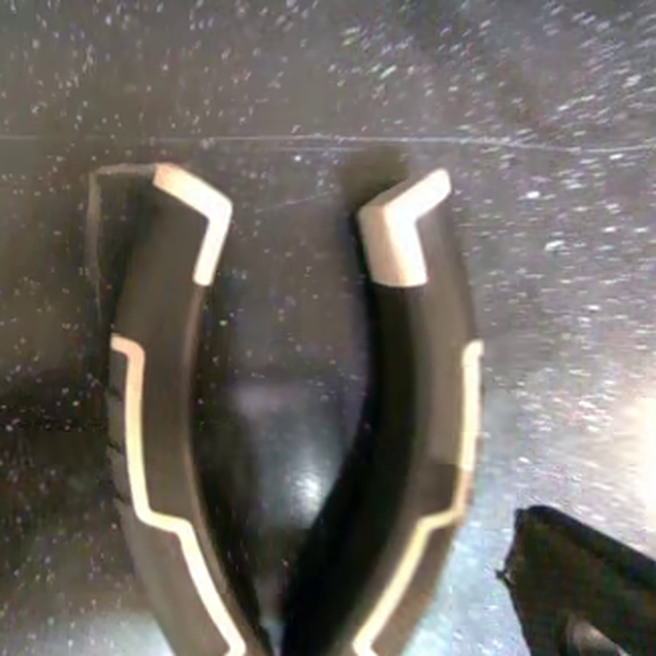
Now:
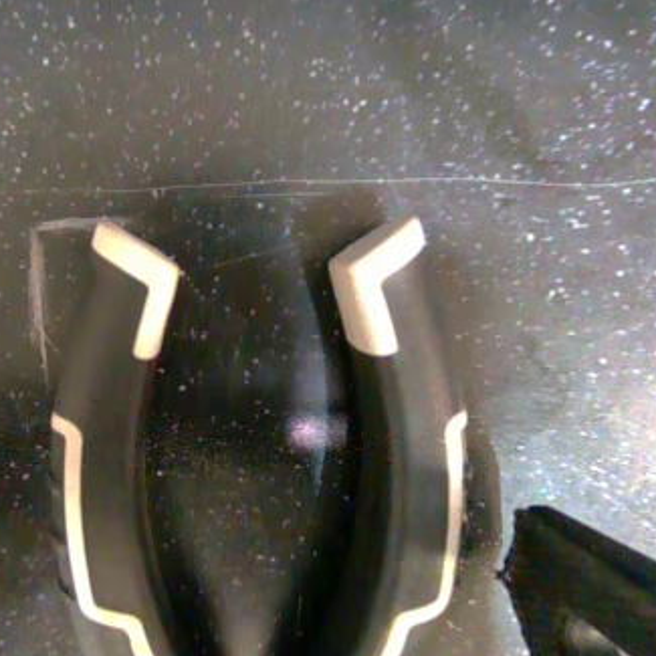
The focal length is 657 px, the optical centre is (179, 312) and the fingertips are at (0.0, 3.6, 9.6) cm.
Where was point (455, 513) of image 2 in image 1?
[470, 422]
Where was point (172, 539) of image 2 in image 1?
[209, 463]
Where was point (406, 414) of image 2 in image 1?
[430, 337]
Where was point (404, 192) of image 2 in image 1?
[425, 150]
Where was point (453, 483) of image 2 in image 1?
[468, 397]
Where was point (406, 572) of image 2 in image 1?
[427, 478]
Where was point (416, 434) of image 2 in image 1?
[439, 355]
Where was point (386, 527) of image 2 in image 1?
[411, 435]
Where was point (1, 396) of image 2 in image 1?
[56, 327]
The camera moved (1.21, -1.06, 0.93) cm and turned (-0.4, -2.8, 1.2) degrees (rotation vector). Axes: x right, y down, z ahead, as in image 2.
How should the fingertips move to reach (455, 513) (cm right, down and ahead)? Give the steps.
Same point in image 1: (470, 422)
Lens distortion: small
Corrected for the turn = (470, 422) rotated by (0.4, 2.8, -1.2) degrees = (511, 413)
Disparity in y = 413 − 513 = -100 px
Pixels from centre = 413 − 312 = 101 px
Depth = (focal length × move down − pixels from centre × move ahead) ÷ disparity = (657 × (-1.06) − 101 × 0.93) ÷ (-100) = (-696.42 − 93.93) ÷ (-100) = -790.35 ÷ (-100) = 7.9 cm
Right of the camera = (x − centre x) × depth ÷ focal length = (455 − 179) × 7.9 ÷ 657 = 3.3 cm
Down from the camera = (y − centre y) × depth ÷ focal length = (513 − 312) × 7.9 ÷ 657 = 2.4 cm
Offset = (right, down, depth) − fingertips = (3.3, 2.4, 7.9) − (0.0, 3.6, 9.6) = (3.3, -1.2, -1.7) cm
Between the fingers? maybe
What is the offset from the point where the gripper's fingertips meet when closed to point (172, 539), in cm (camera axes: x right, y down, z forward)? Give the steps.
Same point in image 1: (209, 463)
Lens distortion: small
Corrected for the turn = (209, 463) rotated by (0.4, 2.8, -1.2) degrees = (244, 458)
Disparity in y = 458 − 539 = -81 px
Pixels from centre = 458 − 312 = 146 px
Depth = (focal length × move down − pixels from centre × move ahead) ÷ disparity = (657 × (-1.06) − 146 × 0.93) ÷ (-81) = (-696.42 − 135.78) ÷ (-81) = -832.2 ÷ (-81) = 10.3 cm
Right of the camera = (x − centre x) × depth ÷ focal length = (172 − 179) × 10.3 ÷ 657 = -0.1 cm
Down from the camera = (y − centre y) × depth ÷ focal length = (539 − 312) × 10.3 ÷ 657 = 3.6 cm
Offset = (right, down, depth) − fingertips = (-0.1, 3.6, 10.3) − (0.0, 3.6, 9.6) = (-0.1, 0.0, 0.7) cm
Between the fingers? maybe
